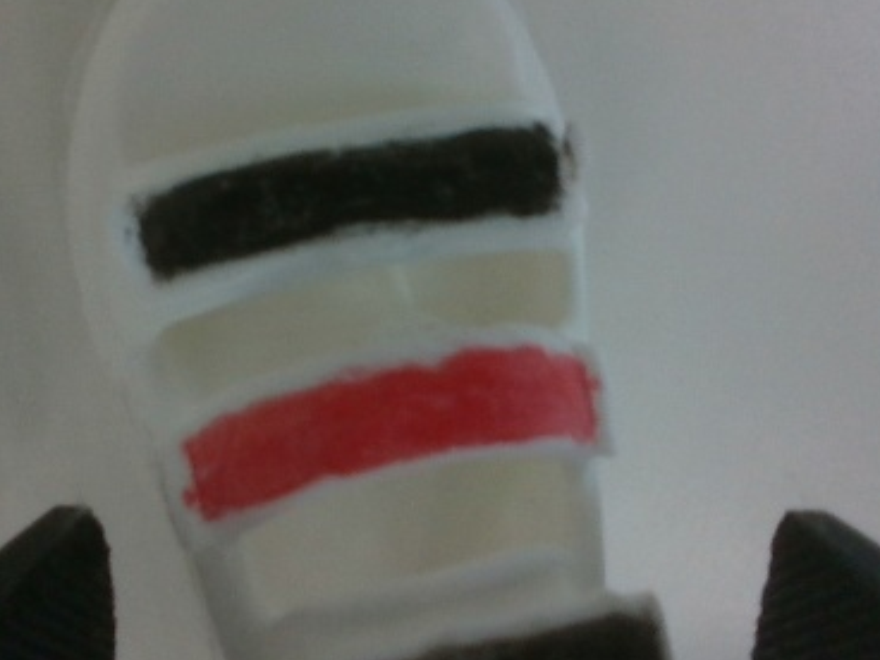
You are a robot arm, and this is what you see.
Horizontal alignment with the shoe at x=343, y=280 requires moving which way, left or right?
That's left.
